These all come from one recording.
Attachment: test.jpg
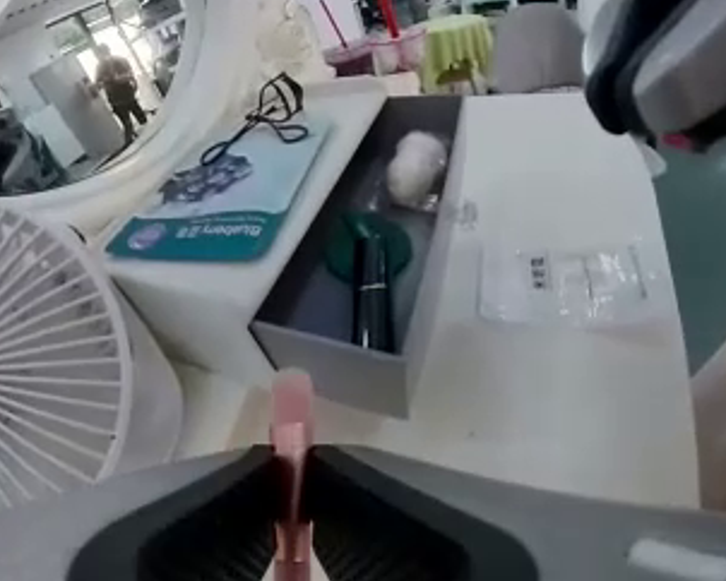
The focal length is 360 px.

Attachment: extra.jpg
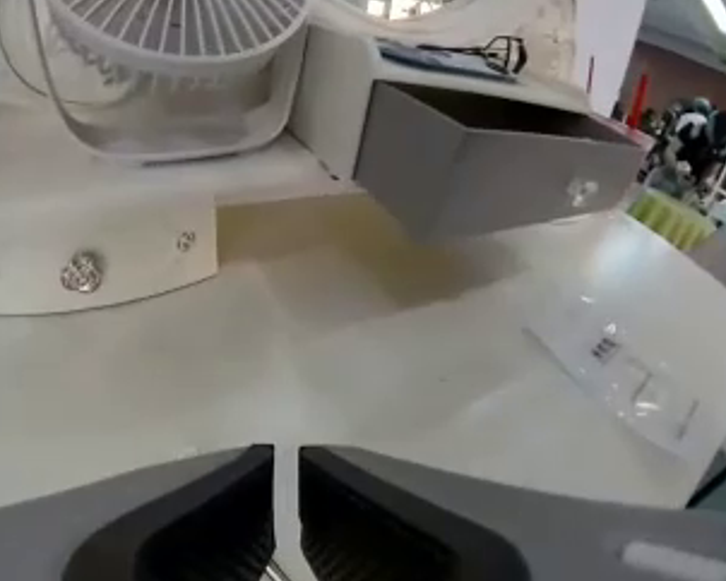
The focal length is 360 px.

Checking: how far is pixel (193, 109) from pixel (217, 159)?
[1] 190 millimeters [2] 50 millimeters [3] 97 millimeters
3

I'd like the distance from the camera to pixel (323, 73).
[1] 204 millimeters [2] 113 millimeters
1

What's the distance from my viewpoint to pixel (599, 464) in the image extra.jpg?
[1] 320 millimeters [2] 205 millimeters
2

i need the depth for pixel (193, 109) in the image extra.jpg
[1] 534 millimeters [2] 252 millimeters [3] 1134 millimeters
2

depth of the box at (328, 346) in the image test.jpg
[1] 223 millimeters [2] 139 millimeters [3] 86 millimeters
2

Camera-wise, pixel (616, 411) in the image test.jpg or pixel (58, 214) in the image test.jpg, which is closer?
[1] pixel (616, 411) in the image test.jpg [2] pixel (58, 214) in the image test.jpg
2

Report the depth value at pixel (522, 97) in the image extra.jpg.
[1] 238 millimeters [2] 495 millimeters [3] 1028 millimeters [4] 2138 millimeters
1

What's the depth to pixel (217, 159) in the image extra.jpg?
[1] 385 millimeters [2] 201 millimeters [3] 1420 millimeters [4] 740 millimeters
2

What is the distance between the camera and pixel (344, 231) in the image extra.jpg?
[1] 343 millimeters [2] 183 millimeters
1

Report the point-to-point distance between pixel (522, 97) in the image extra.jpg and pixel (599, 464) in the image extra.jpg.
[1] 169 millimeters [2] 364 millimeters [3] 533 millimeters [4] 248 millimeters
4

